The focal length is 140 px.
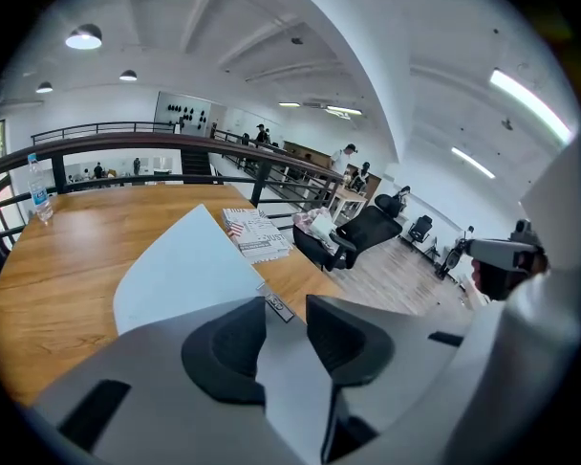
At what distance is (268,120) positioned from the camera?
18.494ft

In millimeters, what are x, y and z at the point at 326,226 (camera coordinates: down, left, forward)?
(-56, -322, 1272)

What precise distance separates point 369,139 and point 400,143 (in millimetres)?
1870

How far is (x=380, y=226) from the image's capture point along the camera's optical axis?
1206 millimetres

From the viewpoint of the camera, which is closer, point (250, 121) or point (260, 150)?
point (260, 150)

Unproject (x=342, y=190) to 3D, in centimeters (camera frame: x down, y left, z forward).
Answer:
(-74.9, -94.4, 246.6)

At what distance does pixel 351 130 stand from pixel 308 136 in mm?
1862

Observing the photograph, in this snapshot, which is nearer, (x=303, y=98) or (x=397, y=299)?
(x=397, y=299)

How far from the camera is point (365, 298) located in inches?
58.55

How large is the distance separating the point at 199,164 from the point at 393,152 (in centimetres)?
630.9

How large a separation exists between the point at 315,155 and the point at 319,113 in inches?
74.48

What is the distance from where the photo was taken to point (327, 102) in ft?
13.55

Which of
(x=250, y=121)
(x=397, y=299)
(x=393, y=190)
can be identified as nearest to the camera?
(x=397, y=299)

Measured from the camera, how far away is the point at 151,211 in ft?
1.24

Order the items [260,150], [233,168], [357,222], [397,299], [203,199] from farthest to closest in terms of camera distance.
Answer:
[233,168], [397,299], [357,222], [260,150], [203,199]

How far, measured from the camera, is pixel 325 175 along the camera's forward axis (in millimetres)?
1570

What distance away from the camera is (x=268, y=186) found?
307.1 cm

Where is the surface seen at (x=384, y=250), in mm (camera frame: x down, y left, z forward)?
(398, -2083, 2872)

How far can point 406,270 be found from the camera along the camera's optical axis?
8.071ft

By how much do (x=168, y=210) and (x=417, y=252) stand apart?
575.9 cm

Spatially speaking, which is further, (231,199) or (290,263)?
(231,199)

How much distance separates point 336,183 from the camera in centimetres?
191.6

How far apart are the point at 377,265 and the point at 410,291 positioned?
2.333 feet
